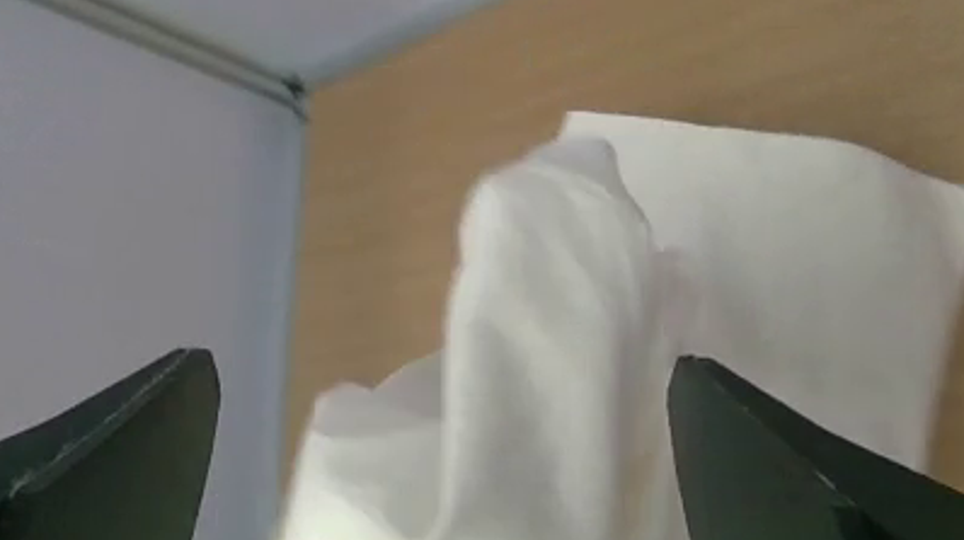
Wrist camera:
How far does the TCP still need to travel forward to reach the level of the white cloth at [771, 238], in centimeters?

about 25.3 cm

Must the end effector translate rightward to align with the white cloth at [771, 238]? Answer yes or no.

yes

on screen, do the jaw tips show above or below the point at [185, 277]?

below

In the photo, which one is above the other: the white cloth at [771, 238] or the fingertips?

the white cloth at [771, 238]

